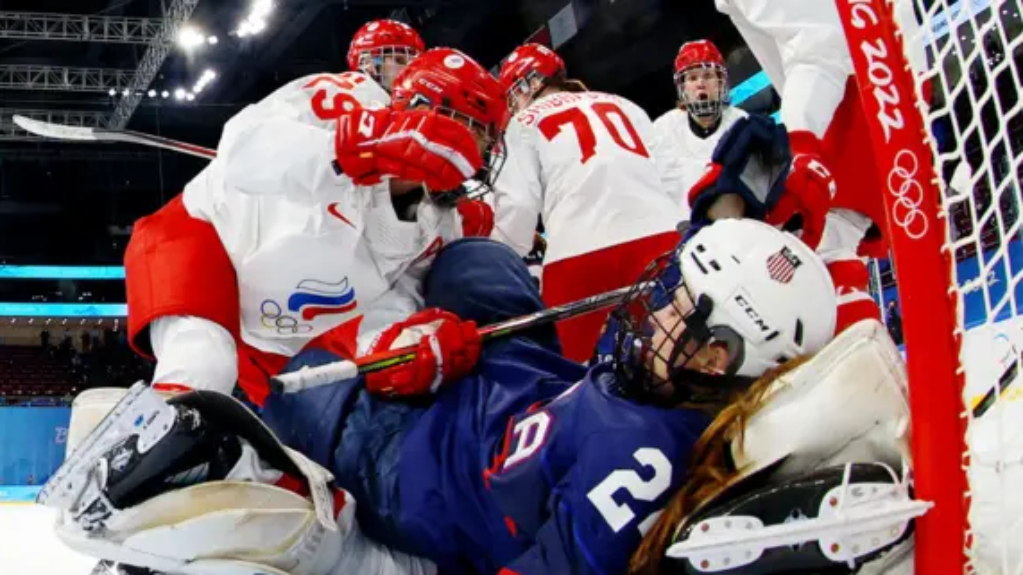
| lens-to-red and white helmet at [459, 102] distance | 2.86 meters |
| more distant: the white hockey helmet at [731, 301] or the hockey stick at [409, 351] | the hockey stick |
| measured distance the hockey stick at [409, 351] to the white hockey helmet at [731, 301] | 0.66 meters |
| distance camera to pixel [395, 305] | 3.06 meters |
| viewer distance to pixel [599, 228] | 3.85 meters |
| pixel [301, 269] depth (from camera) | 2.94 meters |
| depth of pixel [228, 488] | 2.44 meters |
